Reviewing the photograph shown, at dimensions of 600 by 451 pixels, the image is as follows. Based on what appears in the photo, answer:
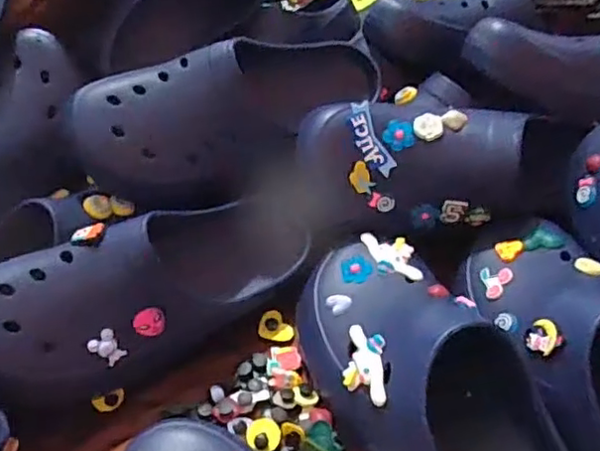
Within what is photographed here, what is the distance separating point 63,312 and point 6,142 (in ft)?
0.632

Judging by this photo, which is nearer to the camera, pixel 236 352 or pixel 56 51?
pixel 236 352

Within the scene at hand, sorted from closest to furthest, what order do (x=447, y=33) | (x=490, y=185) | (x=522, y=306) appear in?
1. (x=522, y=306)
2. (x=490, y=185)
3. (x=447, y=33)

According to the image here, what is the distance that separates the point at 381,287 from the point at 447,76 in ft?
0.858

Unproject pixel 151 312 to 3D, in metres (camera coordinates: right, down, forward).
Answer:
(-0.109, 0.064, 0.438)

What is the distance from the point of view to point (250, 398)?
46.7 centimetres

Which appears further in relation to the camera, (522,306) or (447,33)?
(447,33)

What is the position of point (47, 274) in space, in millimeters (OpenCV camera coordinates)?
(-180, 35, 421)

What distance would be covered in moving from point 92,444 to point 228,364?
0.122 m

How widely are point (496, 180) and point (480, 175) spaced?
1.3cm

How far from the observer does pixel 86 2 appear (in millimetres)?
597

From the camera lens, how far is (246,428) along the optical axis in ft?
1.472

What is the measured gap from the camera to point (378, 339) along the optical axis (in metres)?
0.424

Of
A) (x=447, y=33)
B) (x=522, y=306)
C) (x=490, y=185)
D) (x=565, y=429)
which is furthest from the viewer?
(x=447, y=33)

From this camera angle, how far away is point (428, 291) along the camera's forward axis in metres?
0.463

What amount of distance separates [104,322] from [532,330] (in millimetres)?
304

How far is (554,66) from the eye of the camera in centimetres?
56.4

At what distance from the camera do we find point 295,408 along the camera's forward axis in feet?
1.516

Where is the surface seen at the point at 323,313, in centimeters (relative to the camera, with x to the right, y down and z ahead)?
(1.8, 6.9, 47.6)

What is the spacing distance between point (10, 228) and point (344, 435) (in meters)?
0.343

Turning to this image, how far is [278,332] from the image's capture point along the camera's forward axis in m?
0.513

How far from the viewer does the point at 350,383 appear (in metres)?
0.424

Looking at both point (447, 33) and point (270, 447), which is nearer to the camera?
point (270, 447)
